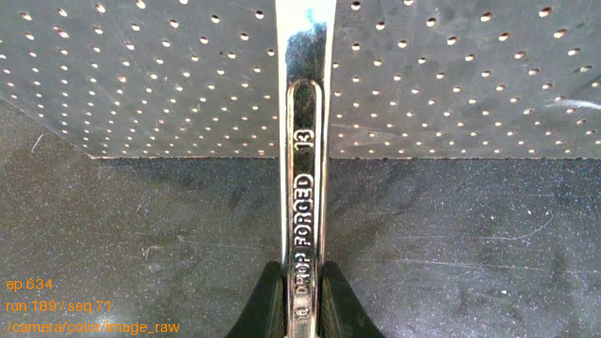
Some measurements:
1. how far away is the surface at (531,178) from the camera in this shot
Around 25 cm
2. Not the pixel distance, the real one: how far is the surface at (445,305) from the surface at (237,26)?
Around 24 cm
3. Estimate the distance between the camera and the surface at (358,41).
Around 17 cm
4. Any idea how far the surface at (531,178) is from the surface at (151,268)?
Around 35 cm
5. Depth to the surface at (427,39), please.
Around 17 cm
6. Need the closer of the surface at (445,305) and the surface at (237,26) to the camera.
The surface at (237,26)
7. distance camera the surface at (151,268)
Around 29 cm
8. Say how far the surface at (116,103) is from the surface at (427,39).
Around 24 cm
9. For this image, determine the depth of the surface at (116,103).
Around 26 cm
